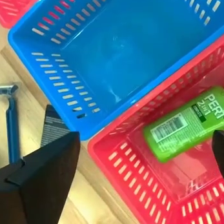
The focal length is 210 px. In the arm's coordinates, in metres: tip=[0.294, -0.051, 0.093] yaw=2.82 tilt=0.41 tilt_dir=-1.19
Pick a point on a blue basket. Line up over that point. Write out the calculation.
Blue basket: at (120, 50)
Going straight down, the gripper lands at: (167, 124)
Gap right in the image ≈ -0.050 m
Gap up in the image ≈ 0.070 m
Image right, in the arm's axes = (cos(yaw), sin(yaw)) = (cos(2.82), sin(2.82)) = (-0.949, 0.316)
Image up, in the arm's axes = (-sin(yaw), cos(yaw)) = (-0.316, -0.949)
Move = gap right * image right + gap up * image up = -0.050 * (-0.949, 0.316) + 0.070 * (-0.316, -0.949) = (0.025, -0.082) m
New position = tip + move = (0.294, -0.051) + (0.025, -0.082) = (0.319, -0.133) m
Length of the move = sqrt(0.025^2 + (-0.082)^2) = 0.086 m
Already lined up (within 0.02 m)? 0.086 >= 0.02, so no
